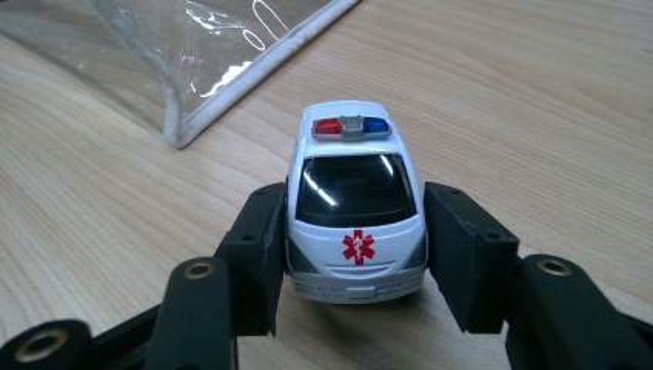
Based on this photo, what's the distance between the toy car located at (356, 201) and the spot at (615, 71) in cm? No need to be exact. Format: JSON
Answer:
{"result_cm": 19}
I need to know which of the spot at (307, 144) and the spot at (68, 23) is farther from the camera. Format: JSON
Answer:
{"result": "spot at (68, 23)"}
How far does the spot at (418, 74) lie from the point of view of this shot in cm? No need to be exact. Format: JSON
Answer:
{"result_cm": 18}
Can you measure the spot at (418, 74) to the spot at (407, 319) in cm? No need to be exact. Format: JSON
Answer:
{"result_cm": 13}
